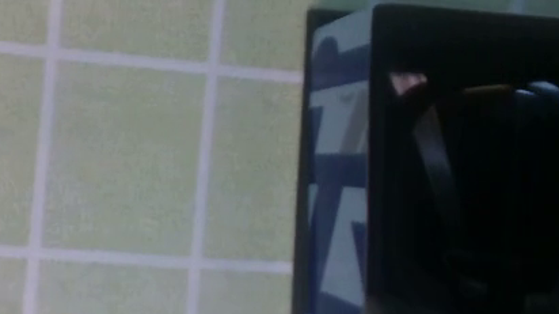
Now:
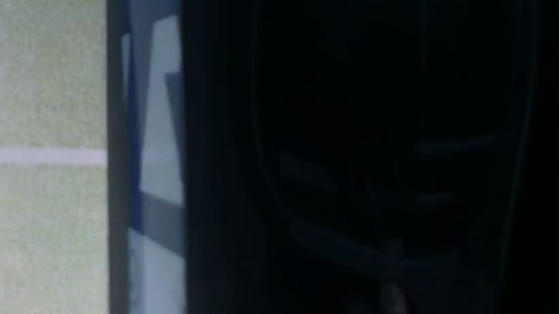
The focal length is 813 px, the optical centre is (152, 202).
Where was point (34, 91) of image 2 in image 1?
[249, 224]
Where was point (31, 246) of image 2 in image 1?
out of view
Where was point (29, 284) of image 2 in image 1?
out of view
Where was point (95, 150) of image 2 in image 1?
[285, 262]
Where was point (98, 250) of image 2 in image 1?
out of view
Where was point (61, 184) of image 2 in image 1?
[262, 286]
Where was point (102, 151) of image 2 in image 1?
[290, 263]
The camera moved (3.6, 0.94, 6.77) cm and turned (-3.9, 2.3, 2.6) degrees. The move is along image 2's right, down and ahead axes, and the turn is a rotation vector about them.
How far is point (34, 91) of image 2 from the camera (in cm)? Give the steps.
Match in image 1: (249, 224)
Lens distortion: small
Corrected for the turn = (249, 224) rotated by (3.9, -2.3, -2.6) degrees = (216, 165)
Disparity in x = 216 − 34 = 182 px
Pixels from centre = 216 − 152 = 64 px
Depth = (focal length × move right − pixels from centre × move ahead) ÷ disparity = (813 × 3.6 − 64 × 6.77) ÷ 182 = (2926.8 − 433.28) ÷ 182 = 2493.52 ÷ 182 = 13.7 cm
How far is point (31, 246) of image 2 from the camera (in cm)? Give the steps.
Match in image 1: out of view, so can't triangulate
Depth by eye ≈ 14.1 cm
